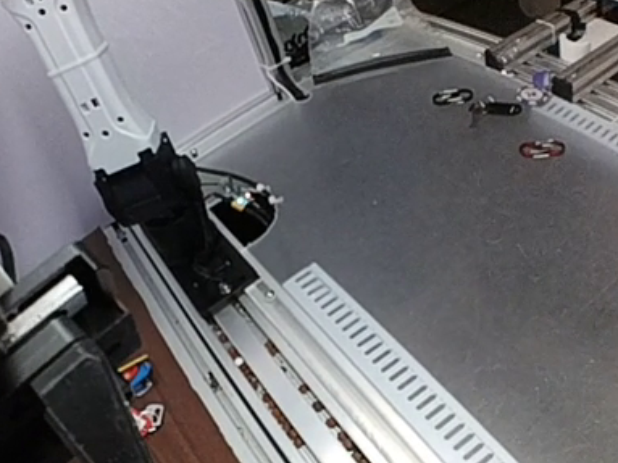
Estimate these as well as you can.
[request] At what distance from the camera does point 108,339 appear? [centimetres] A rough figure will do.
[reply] 16 centimetres
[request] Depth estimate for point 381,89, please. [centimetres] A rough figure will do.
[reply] 71 centimetres
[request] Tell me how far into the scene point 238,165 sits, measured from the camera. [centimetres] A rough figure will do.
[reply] 68 centimetres
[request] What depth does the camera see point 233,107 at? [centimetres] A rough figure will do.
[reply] 77 centimetres
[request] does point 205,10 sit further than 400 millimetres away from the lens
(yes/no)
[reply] yes
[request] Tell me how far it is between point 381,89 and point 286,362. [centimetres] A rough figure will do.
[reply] 41 centimetres
